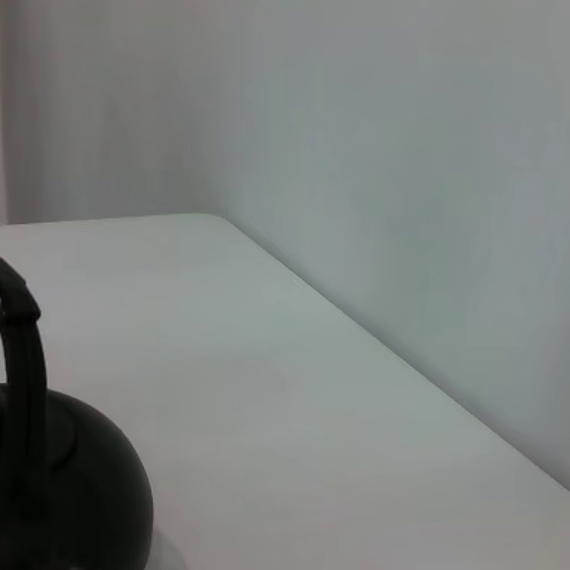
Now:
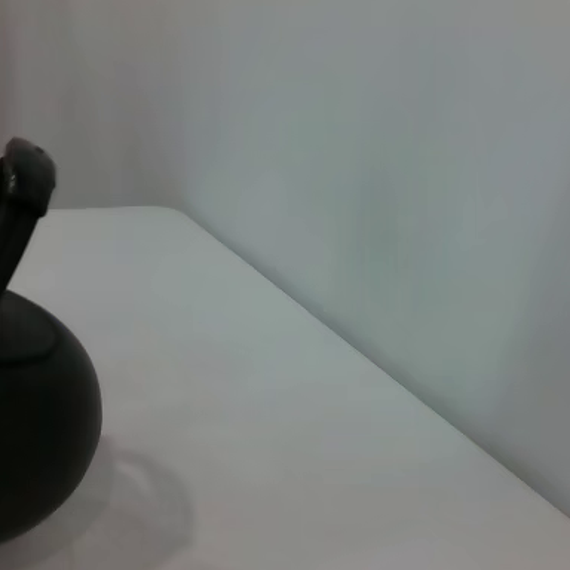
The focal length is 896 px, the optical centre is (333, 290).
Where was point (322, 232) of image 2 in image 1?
[366, 242]
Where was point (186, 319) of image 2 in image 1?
[232, 330]
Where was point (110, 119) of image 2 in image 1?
[153, 127]
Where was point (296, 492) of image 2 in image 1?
[345, 506]
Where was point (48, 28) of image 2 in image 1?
[90, 37]
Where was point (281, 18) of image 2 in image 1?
[322, 30]
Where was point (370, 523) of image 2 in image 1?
[419, 538]
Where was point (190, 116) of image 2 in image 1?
[232, 125]
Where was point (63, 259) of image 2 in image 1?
[110, 270]
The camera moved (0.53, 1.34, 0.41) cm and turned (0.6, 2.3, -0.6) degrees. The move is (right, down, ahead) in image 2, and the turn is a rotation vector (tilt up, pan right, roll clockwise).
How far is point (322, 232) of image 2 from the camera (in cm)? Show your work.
Same point in image 1: (366, 242)
Lens distortion: small
With the camera's turn undone = (366, 242) rotated by (-0.6, -2.3, 0.6) degrees = (330, 252)
Shift in y = 252 - 232 = 20 px
Pixels from centre = 252 - 290 = -38 px
Depth = (focal length × move down - pixels from centre × move ahead) / shift = (896 × 1.34 - (-38) × 0.41) / 20 = (1200.64 - (-15.58)) / 20 = 1216.22 / 20 = 60.8 cm
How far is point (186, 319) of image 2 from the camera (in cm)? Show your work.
Same point in image 1: (232, 330)
Lens distortion: small
With the camera's turn undone = (232, 330) rotated by (-0.6, -2.3, 0.6) degrees = (195, 338)
Shift in y = 338 - 319 = 19 px
Pixels from centre = 338 - 290 = 48 px
Depth = (focal length × move down - pixels from centre × move ahead) / shift = (896 × 1.34 - 48 × 0.41) / 19 = (1200.64 - 19.68) / 19 = 1180.96 / 19 = 62.2 cm
